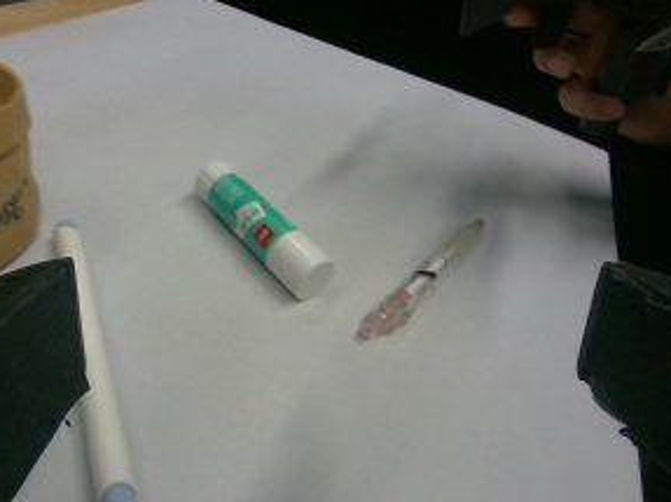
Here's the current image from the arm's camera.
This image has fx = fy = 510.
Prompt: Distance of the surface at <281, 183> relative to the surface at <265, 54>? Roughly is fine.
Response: 23 centimetres

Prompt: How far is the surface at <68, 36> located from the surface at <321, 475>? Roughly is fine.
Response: 42 centimetres

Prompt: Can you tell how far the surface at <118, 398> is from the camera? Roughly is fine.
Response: 19 centimetres

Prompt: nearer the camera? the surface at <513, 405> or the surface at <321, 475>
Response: the surface at <321, 475>

